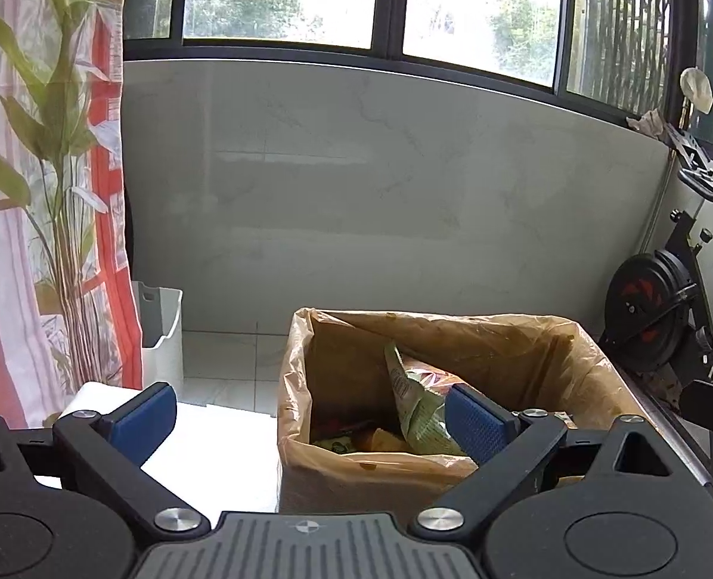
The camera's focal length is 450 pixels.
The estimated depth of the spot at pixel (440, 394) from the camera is 0.37 meters.
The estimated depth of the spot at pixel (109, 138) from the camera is 0.62 meters.
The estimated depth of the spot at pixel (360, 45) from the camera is 1.39 meters.
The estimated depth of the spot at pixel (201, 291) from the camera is 1.54 meters.
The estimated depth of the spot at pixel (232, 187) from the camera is 1.39 meters.
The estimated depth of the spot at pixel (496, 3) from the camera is 1.38 meters.
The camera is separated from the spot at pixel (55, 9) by 0.38 meters.
